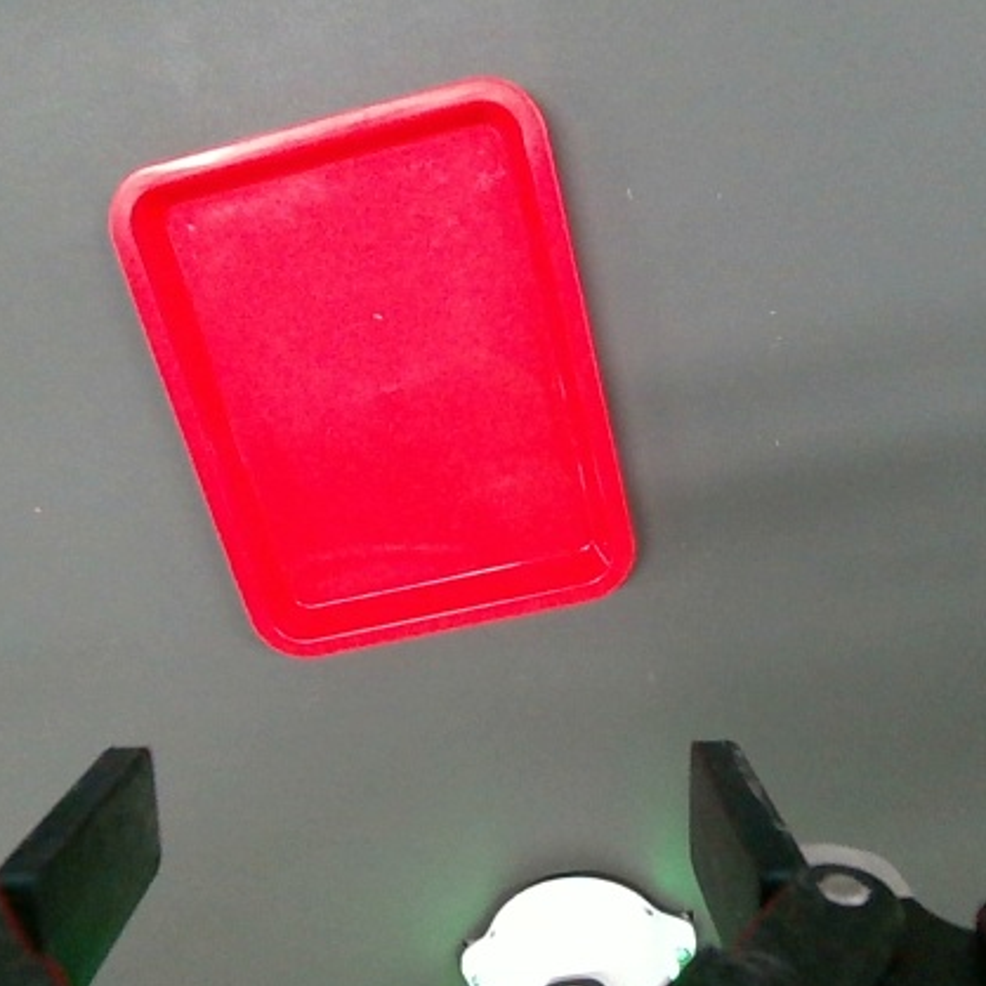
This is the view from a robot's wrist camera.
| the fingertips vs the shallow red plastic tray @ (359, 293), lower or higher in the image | Lower. |
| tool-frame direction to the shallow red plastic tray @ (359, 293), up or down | Up. |
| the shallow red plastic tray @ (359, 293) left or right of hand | Left. |
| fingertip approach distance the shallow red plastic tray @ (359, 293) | 42.5 cm. |
